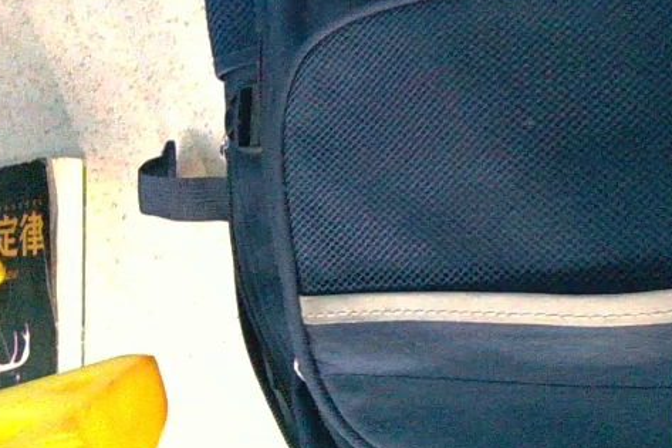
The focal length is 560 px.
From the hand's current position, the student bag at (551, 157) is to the right.
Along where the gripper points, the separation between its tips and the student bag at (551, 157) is 3.4 in.
